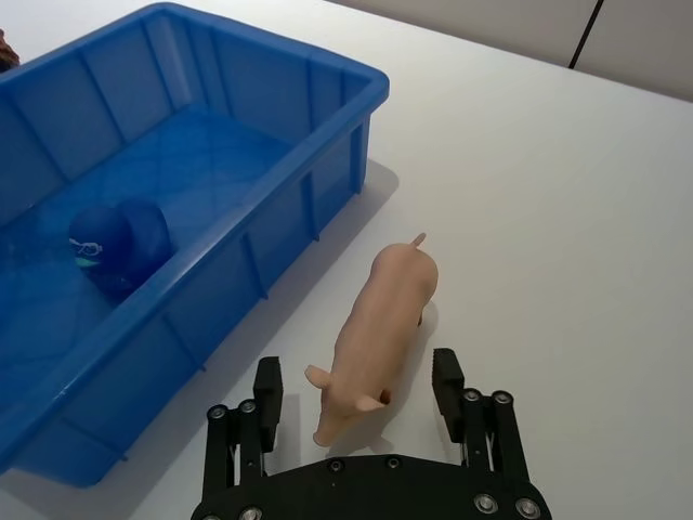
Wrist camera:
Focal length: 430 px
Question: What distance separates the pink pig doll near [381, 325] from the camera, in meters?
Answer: about 0.166 m

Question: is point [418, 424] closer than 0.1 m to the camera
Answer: no

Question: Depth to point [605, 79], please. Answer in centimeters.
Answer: about 35.3 cm

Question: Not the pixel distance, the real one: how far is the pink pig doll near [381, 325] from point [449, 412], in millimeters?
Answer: about 40 mm

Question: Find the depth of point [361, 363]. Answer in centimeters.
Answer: about 15.6 cm

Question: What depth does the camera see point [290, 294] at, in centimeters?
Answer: about 22.7 cm

